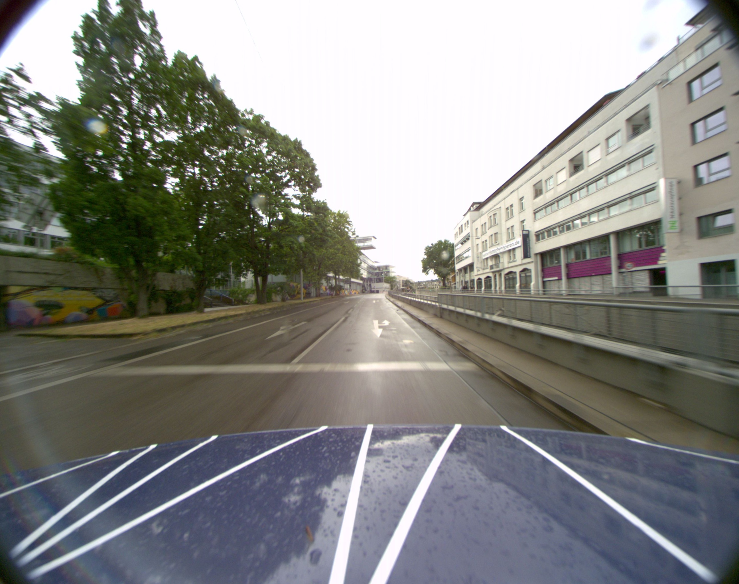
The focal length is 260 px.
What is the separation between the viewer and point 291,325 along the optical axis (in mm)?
12988

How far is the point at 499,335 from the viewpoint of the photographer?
661 centimetres

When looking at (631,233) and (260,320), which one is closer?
(260,320)

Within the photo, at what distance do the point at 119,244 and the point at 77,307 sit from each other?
7.15 meters

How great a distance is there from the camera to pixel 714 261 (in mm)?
17298

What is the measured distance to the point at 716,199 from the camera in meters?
17.2

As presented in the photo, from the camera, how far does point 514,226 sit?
41.2 meters

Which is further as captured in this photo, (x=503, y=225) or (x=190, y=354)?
(x=503, y=225)

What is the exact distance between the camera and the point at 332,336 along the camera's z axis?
9.69 meters

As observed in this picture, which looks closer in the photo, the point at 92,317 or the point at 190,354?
the point at 190,354

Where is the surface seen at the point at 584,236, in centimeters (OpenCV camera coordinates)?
(2267, -617, 2762)

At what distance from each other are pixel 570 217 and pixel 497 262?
17992 mm

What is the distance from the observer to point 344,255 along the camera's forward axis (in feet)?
134

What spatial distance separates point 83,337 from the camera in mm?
9937

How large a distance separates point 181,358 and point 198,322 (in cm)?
662

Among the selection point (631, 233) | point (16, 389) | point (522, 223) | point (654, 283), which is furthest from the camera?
point (522, 223)

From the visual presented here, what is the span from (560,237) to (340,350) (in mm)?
34424

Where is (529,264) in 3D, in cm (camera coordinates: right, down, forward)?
(2271, -440, 3713)

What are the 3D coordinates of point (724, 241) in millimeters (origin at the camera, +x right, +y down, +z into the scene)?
(22911, -3485, 16810)

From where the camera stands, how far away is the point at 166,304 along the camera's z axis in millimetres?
22053

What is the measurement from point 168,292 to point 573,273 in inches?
1644

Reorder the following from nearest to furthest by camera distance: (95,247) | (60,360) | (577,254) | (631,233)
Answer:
(60,360), (95,247), (631,233), (577,254)

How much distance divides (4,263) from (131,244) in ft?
23.2
